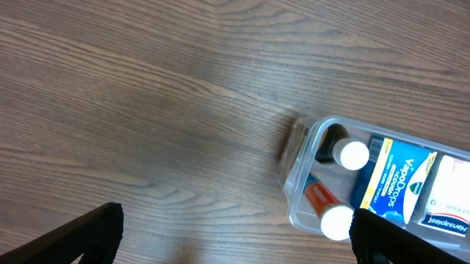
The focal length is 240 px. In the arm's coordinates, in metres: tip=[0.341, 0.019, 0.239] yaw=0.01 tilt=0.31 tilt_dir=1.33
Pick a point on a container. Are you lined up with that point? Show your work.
Container: at (299, 163)
Spot straight below the gripper: (221, 128)
Error right in the image ~ 0.086 m
Error up in the image ~ -0.028 m
Image right, in the arm's axes = (cos(yaw), sin(yaw)) = (cos(0.01), sin(0.01)) = (1.000, 0.010)
Image up, in the arm's axes = (-sin(yaw), cos(yaw)) = (-0.010, 1.000)
Move = error right * image right + error up * image up = 0.086 * (1.000, 0.010) + (-0.028) * (-0.010, 1.000) = (0.086, -0.027) m
New position = tip + move = (0.341, 0.019) + (0.086, -0.027) = (0.427, -0.008) m
Distance to move = sqrt(0.086**2 + (-0.027)**2) = 0.090 m
Lined up (within 0.02 m)? 0.090 >= 0.02, so no
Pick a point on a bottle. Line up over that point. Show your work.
Bottle: at (343, 150)
Spot straight below the gripper: (221, 128)
Error right in the image ~ 0.118 m
Error up in the image ~ -0.005 m
Image right, in the arm's axes = (cos(yaw), sin(yaw)) = (cos(0.01), sin(0.01)) = (1.000, 0.010)
Image up, in the arm's axes = (-sin(yaw), cos(yaw)) = (-0.010, 1.000)
Move = error right * image right + error up * image up = 0.118 * (1.000, 0.010) + (-0.005) * (-0.010, 1.000) = (0.118, -0.004) m
New position = tip + move = (0.341, 0.019) + (0.118, -0.004) = (0.459, 0.015) m
Distance to move = sqrt(0.118**2 + (-0.004)**2) = 0.118 m
Already lined up (within 0.02 m)? 0.118 >= 0.02, so no
